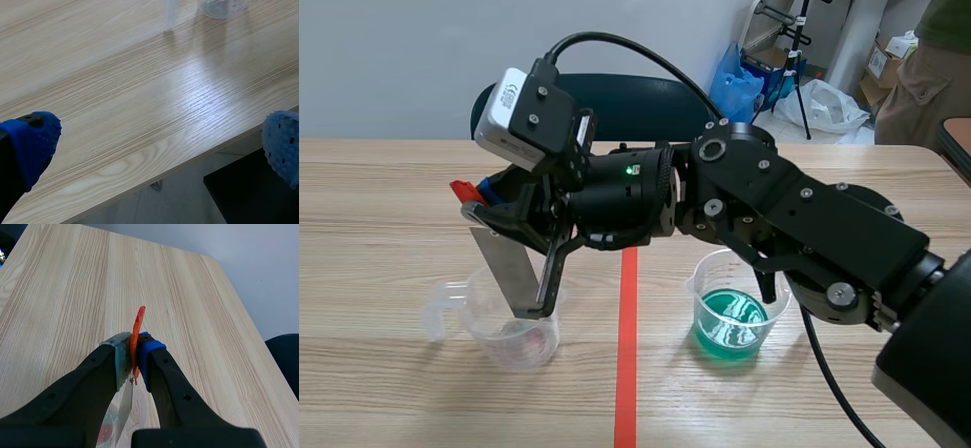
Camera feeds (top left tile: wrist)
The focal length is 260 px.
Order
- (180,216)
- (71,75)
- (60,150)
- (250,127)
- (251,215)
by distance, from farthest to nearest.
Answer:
(180,216)
(251,215)
(71,75)
(60,150)
(250,127)

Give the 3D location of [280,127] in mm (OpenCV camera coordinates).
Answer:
(50, 6, 99)

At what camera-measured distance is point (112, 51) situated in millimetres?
389

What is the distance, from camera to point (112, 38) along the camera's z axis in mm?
406

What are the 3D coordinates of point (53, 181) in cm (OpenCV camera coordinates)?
(-11.0, 8.0, 29.0)

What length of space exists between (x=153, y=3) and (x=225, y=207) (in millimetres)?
382

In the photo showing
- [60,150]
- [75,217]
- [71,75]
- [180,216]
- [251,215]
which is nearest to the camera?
[75,217]

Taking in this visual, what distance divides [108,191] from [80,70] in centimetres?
19.2

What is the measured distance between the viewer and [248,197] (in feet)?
1.52

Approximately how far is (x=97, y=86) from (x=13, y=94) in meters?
0.13

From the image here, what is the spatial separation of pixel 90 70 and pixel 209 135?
19.8 cm

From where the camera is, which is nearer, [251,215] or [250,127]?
[250,127]

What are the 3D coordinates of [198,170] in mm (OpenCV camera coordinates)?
(192, 231, 1018)

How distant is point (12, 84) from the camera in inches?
15.32

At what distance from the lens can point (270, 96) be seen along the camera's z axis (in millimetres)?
303

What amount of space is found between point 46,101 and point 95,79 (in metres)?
0.07

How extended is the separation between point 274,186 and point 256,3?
31.5 cm

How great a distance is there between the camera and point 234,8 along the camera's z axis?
1.208ft

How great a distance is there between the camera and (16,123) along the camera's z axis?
0.09m

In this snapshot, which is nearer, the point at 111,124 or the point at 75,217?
the point at 75,217

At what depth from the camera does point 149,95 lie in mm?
334

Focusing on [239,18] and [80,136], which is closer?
[80,136]

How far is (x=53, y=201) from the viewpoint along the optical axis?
0.907 feet
